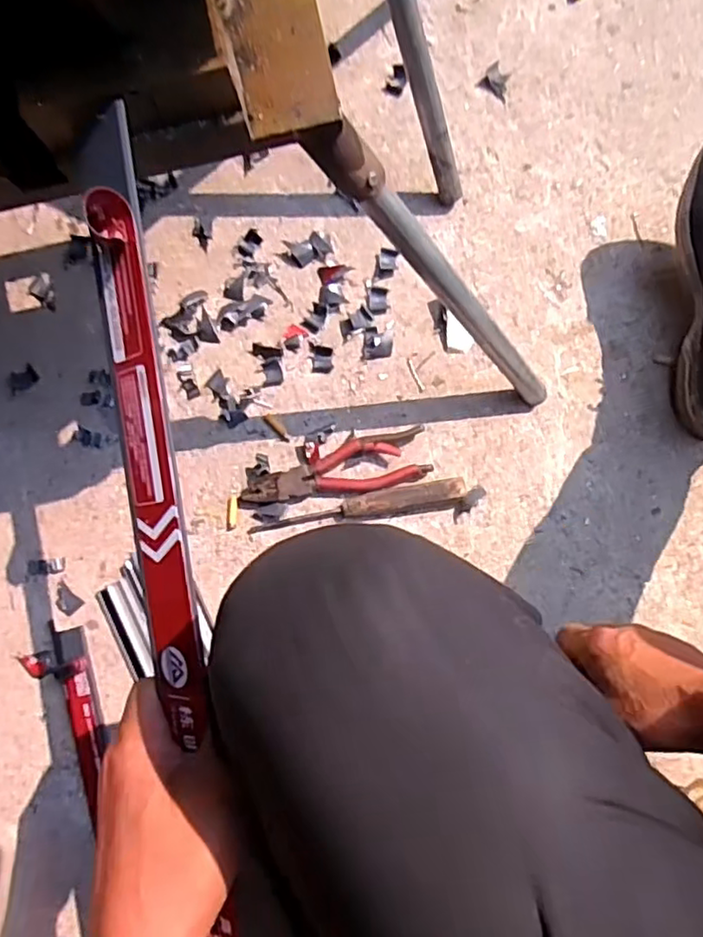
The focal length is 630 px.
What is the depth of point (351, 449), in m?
0.663
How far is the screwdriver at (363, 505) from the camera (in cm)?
66.5
